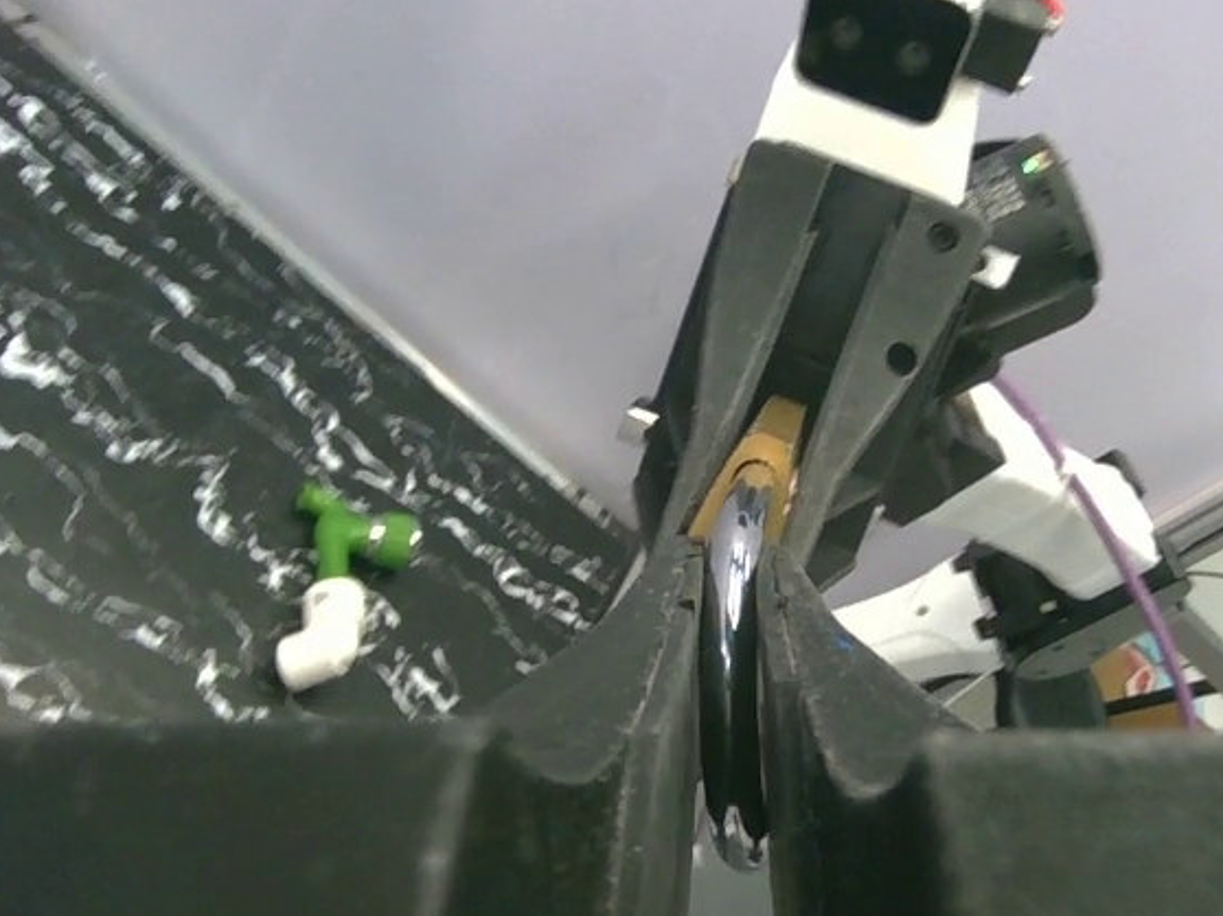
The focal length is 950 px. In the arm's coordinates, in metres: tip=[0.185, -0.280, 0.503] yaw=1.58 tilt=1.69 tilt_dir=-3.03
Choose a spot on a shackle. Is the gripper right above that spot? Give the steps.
Shackle: pixel (730, 669)
Spot straight below the gripper: (726, 560)
Gap right in the image ~ -0.005 m
Gap up in the image ~ -0.026 m
Image right, in the arm's axes = (cos(yaw), sin(yaw)) = (cos(1.58), sin(1.58)) = (-0.009, 1.000)
Image up, in the arm's axes = (-sin(yaw), cos(yaw)) = (-1.000, -0.009)
Move = gap right * image right + gap up * image up = -0.005 * (-0.009, 1.000) + (-0.026) * (-1.000, -0.009) = (0.026, -0.005) m
New position = tip + move = (0.185, -0.280) + (0.026, -0.005) = (0.211, -0.285) m
Length of the move = sqrt(0.026**2 + (-0.005)**2) = 0.026 m
Lined up (within 0.02 m)? 0.026 >= 0.02, so no
